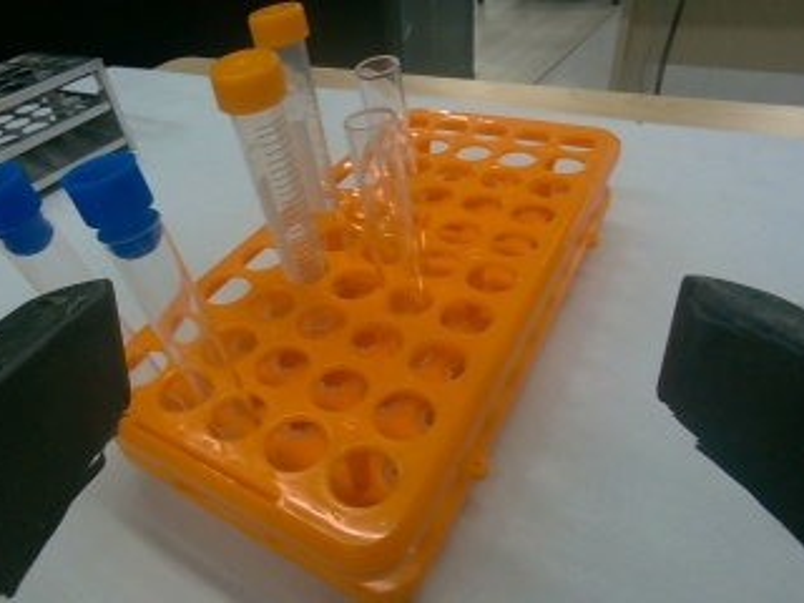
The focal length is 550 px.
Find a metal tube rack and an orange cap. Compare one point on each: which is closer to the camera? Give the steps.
Metal tube rack: at (31, 111), depth ~ 40.2 cm
Orange cap: at (249, 84), depth ~ 15.2 cm
Compare the depths: 15.2 < 40.2
Closer to the camera: orange cap
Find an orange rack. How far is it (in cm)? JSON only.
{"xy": [337, 466], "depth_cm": 14.9}
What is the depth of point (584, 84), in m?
2.187
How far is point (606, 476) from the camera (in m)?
0.188
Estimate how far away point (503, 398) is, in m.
0.187
